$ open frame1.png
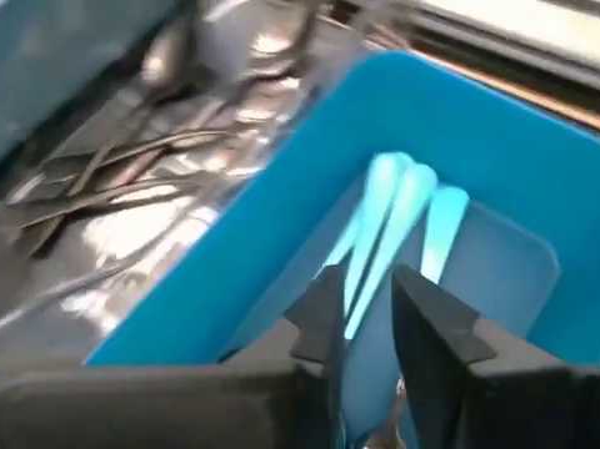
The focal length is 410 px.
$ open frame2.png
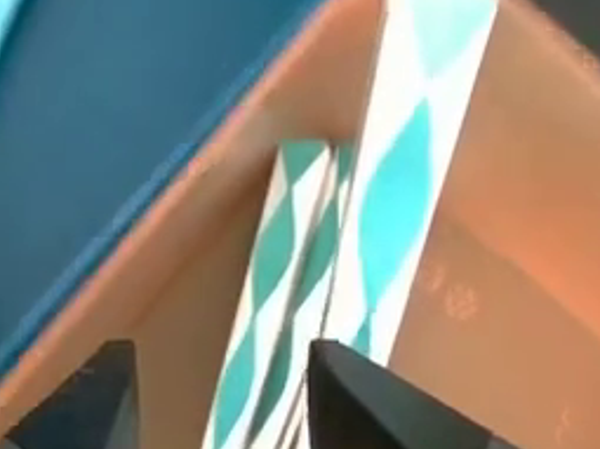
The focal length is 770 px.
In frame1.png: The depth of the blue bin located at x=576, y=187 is 16 centimeters.
